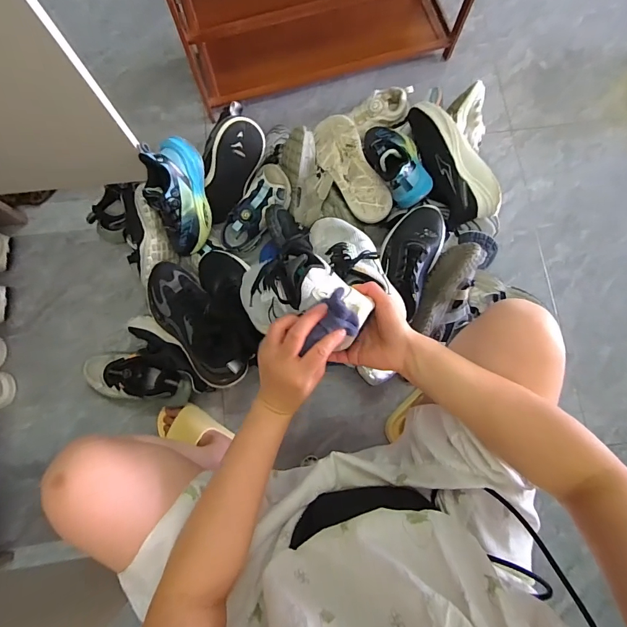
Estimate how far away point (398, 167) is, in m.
0.772
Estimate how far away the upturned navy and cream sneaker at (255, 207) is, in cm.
83.3
